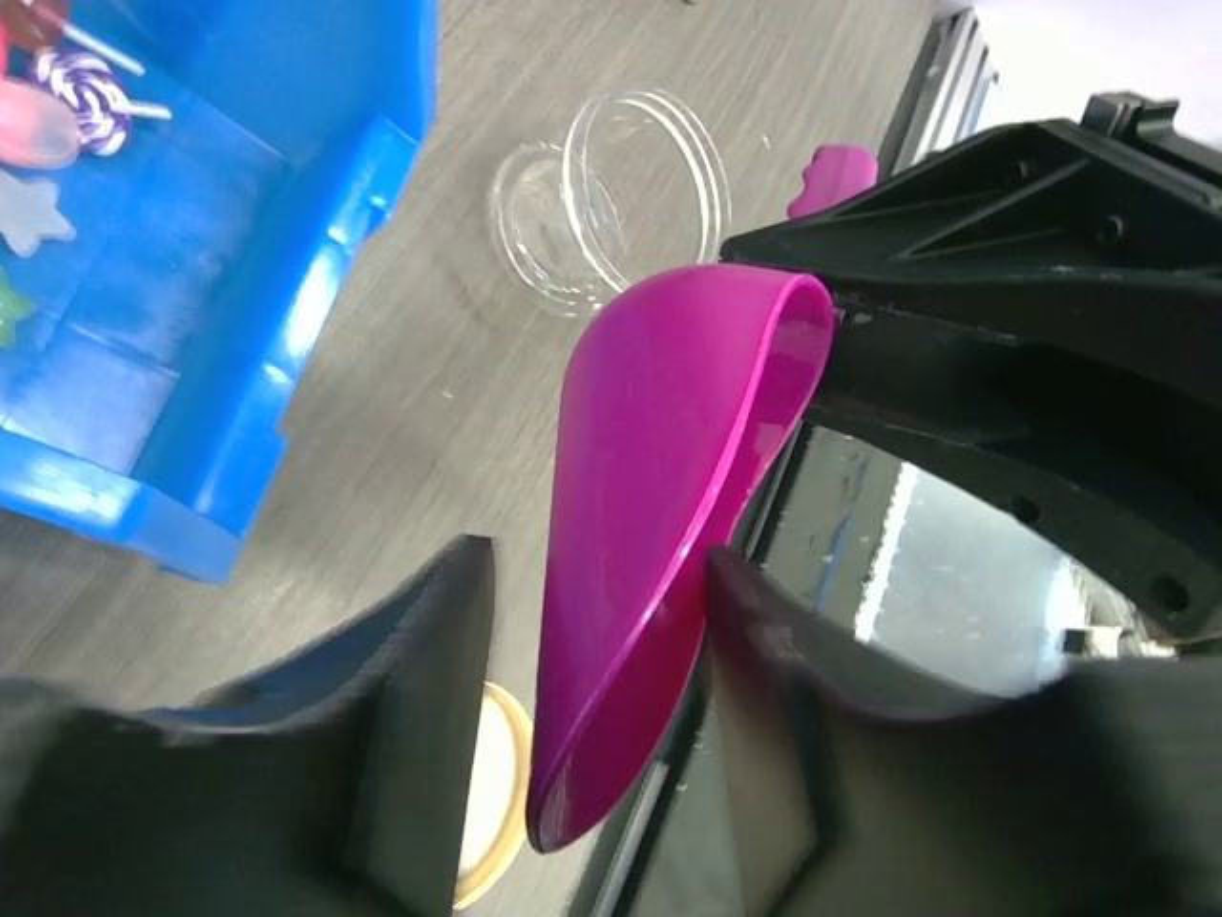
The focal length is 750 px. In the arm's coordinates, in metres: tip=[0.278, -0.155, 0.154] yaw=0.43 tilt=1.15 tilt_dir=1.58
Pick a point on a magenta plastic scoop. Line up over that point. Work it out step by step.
Magenta plastic scoop: pixel (694, 373)
Where the gripper would land: (317, 550)
Offset right in the picture ≈ -0.007 m (measured parallel to the ground, though from here the point appears right of the landing spot)
Offset up in the picture ≈ 0.030 m
Picture right, in the arm's axes = (cos(yaw), sin(yaw)) = (cos(0.43), sin(0.43)) = (0.909, 0.417)
Picture up, in the arm's axes = (-sin(yaw), cos(yaw)) = (-0.417, 0.909)
Move = offset right × picture right + offset up × picture up = -0.007 × (0.909, 0.417) + 0.030 × (-0.417, 0.909) = (-0.019, 0.024) m
Goal = tip + move = (0.278, -0.155) + (-0.019, 0.024) = (0.259, -0.131) m
Distance to move = √((-0.019)² + 0.024²) = 0.031 m
Lined up before moving (within 0.02 m)? 0.031 ≥ 0.02, so no
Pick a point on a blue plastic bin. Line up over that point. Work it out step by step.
Blue plastic bin: pixel (149, 373)
Where the gripper would land: (317, 550)
Offset right in the picture ≈ -0.055 m
Offset up in the picture ≈ 0.051 m
Picture right, in the arm's axes = (cos(yaw), sin(yaw)) = (cos(0.43), sin(0.43)) = (0.909, 0.417)
Picture up, in the arm's axes = (-sin(yaw), cos(yaw)) = (-0.417, 0.909)
Move = offset right × picture right + offset up × picture up = -0.055 × (0.909, 0.417) + 0.051 × (-0.417, 0.909) = (-0.071, 0.023) m
Goal = tip + move = (0.278, -0.155) + (-0.071, 0.023) = (0.207, -0.132) m
Distance to move = √((-0.071)² + 0.023²) = 0.075 m
Lined up before moving (within 0.02 m)? 0.075 ≥ 0.02, so no
